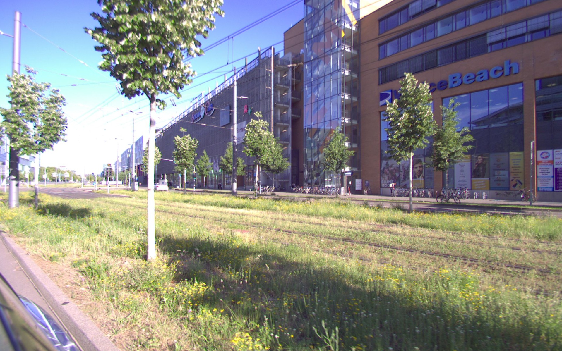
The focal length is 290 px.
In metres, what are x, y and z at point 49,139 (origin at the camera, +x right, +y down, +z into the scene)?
(-9.88, -1.50, 12.72)

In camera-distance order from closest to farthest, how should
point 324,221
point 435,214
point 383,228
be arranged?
point 383,228 < point 324,221 < point 435,214

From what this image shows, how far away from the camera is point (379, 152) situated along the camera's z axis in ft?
122

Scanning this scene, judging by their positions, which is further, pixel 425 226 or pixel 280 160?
pixel 280 160

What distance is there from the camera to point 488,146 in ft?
91.7

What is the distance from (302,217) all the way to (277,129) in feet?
125

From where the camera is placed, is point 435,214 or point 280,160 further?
point 280,160

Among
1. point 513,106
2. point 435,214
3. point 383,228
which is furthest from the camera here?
point 513,106

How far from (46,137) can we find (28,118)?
953 millimetres

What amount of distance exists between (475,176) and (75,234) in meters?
32.7

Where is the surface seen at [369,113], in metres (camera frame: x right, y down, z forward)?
(12.18, -7.74, 38.38)

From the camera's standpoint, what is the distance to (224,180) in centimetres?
6589

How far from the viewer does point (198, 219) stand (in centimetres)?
1242

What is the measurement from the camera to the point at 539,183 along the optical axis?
25.1 metres

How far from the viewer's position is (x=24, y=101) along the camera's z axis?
12.1m

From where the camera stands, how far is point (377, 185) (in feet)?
122

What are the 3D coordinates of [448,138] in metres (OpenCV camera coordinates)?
(13.04, -2.67, 22.11)

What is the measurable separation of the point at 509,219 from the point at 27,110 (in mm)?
19023

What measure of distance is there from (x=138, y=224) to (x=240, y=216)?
4942mm

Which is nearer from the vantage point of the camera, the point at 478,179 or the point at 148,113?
the point at 148,113

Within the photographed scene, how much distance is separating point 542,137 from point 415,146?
66.4 feet

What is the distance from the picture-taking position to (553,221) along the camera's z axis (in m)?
10.0

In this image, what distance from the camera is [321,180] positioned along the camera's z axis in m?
42.5
